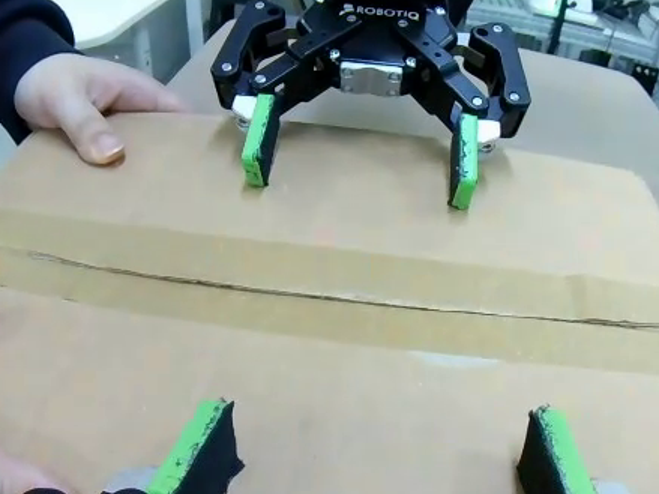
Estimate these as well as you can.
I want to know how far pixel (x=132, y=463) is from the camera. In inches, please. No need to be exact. Its depth is about 5 in.
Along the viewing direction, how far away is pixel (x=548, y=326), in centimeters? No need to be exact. That's 18 cm.
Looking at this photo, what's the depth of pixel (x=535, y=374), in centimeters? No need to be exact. 17 cm.
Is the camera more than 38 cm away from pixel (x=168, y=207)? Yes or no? no
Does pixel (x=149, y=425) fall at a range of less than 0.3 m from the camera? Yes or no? yes
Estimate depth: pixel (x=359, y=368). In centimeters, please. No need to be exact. Somewhere near 17 cm.
